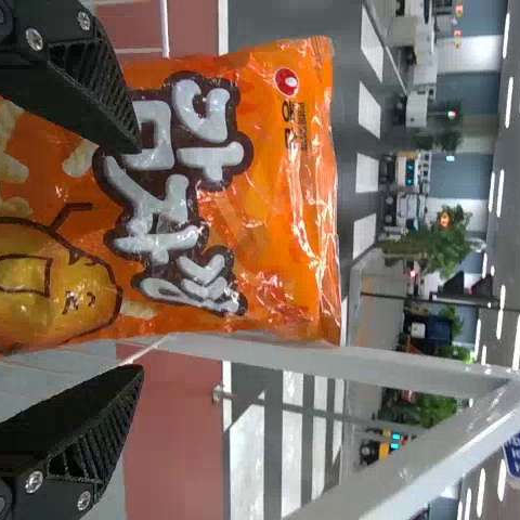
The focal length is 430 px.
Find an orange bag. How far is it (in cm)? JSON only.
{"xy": [274, 216], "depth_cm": 21.2}
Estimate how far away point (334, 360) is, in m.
0.239
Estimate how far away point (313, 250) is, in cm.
22.7
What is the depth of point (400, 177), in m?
7.990
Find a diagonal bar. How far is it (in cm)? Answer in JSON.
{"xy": [437, 445], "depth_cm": 15.6}
